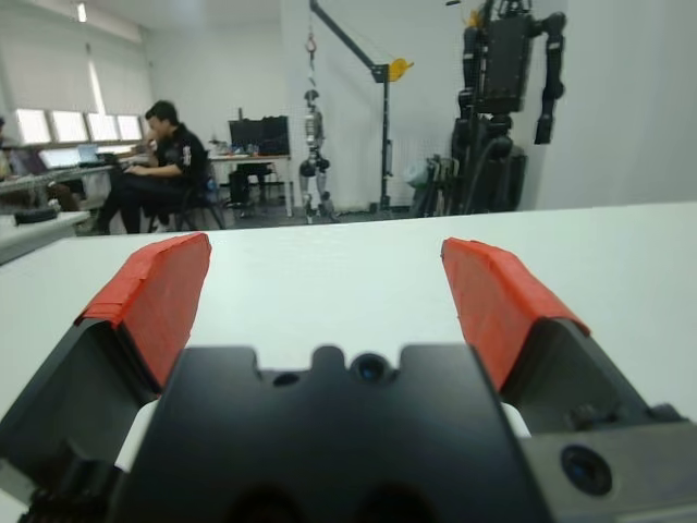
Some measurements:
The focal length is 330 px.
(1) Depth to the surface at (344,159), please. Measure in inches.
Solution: Depth: 142.8in.
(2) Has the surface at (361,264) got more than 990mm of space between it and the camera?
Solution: no
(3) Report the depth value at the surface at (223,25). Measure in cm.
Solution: Roughly 410.1cm.
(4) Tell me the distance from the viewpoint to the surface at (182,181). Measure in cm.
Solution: Around 258.4cm.
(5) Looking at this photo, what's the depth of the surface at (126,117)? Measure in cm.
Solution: Looks like 456.8cm.
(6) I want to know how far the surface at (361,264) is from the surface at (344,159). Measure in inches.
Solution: ~133.5in
